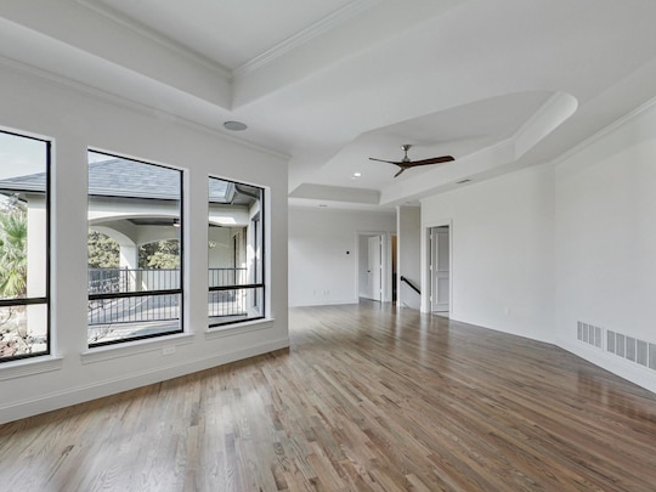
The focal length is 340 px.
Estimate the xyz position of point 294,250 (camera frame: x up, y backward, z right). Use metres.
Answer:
(-0.16, -9.66, -0.91)

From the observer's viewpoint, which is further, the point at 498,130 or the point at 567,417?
the point at 498,130

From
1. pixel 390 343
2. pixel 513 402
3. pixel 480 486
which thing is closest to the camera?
pixel 480 486

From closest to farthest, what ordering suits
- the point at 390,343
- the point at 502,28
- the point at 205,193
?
the point at 502,28 → the point at 205,193 → the point at 390,343

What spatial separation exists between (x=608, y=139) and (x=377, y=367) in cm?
379

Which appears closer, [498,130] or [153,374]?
[153,374]

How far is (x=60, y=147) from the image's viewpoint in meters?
3.14

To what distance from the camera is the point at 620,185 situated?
3.59m

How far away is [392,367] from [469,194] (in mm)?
4206

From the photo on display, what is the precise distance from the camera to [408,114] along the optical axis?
11.4 feet

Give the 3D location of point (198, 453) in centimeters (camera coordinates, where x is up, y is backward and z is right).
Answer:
(-138, -225, -85)

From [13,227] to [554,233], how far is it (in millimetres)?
6340

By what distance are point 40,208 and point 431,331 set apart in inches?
219

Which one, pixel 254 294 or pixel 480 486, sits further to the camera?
pixel 254 294

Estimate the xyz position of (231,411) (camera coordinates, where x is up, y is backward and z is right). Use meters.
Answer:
(-1.41, -2.89, -0.81)

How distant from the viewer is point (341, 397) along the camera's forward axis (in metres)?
3.10

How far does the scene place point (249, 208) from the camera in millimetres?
4876

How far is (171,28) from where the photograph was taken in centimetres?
289

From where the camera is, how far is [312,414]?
278cm

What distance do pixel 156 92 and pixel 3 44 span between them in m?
0.97

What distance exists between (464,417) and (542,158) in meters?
3.94

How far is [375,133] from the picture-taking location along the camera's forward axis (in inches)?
195

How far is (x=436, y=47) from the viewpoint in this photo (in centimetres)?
243
